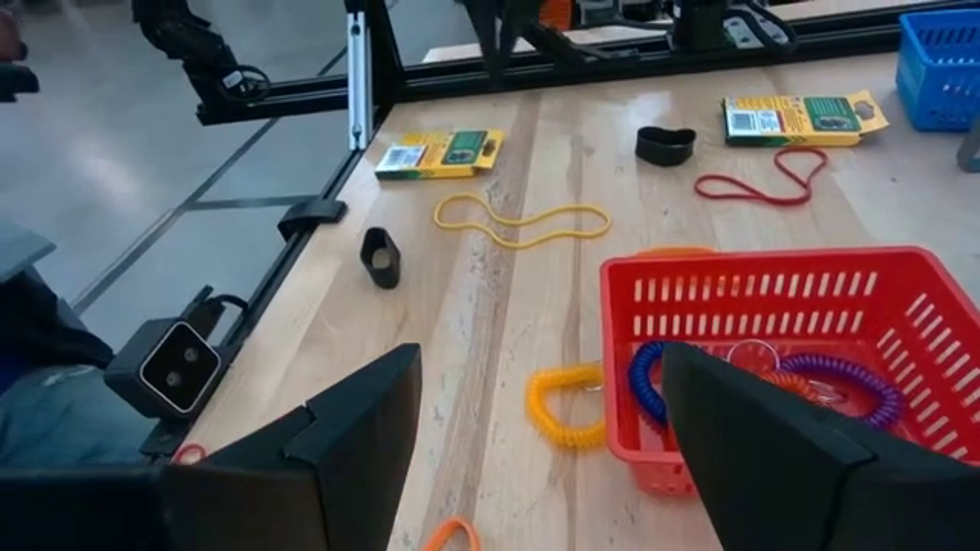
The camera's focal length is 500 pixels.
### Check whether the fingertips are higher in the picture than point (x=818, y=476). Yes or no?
Yes

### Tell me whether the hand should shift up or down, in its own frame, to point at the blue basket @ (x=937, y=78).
Up

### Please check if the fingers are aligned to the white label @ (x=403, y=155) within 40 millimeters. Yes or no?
No

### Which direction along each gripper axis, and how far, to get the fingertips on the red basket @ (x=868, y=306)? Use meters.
Right 0.183 meters, then down 0.047 meters, then forward 0.136 meters

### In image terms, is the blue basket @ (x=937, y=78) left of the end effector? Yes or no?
No

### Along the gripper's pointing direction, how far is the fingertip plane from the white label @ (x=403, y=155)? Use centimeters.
41.3 centimeters

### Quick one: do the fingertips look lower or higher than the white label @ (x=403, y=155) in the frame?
Lower

